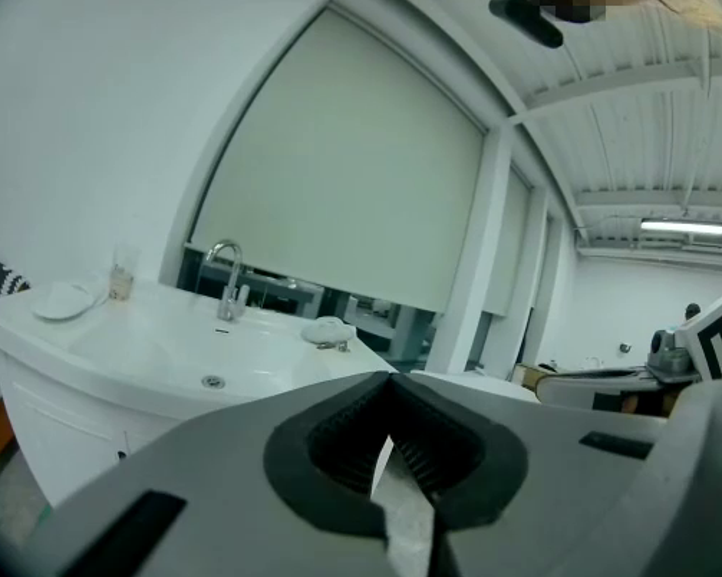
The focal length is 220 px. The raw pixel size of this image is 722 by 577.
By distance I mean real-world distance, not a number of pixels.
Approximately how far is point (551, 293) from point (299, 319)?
299.2 centimetres

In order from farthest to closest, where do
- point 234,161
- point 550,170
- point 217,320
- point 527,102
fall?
1. point 550,170
2. point 527,102
3. point 234,161
4. point 217,320

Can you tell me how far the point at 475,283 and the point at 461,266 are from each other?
166 mm

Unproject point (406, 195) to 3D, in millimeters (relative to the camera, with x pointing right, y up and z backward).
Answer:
(260, 535, -1158)

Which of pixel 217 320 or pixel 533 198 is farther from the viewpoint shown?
pixel 533 198

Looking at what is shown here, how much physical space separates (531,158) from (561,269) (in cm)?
170.3

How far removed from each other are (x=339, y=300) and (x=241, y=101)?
3.363 feet

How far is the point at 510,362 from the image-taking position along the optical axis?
1.851 meters

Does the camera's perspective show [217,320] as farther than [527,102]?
No

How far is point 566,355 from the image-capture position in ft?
8.925

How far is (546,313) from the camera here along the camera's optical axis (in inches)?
87.07

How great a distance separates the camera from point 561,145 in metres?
1.368

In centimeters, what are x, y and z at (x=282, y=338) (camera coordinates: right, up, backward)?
(-26.7, -16.9, -71.9)

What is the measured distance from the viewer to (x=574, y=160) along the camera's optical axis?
144.0cm

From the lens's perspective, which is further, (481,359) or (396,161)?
(481,359)

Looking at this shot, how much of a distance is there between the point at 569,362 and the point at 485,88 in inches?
163.39

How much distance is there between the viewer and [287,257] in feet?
3.100

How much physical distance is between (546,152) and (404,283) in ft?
6.494

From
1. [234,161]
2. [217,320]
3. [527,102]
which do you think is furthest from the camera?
[527,102]

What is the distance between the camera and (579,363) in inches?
99.08

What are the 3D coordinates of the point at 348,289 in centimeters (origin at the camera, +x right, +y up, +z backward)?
(-6.6, -0.4, -110.5)

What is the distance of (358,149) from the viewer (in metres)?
0.978

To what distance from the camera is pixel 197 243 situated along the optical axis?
2.528 feet
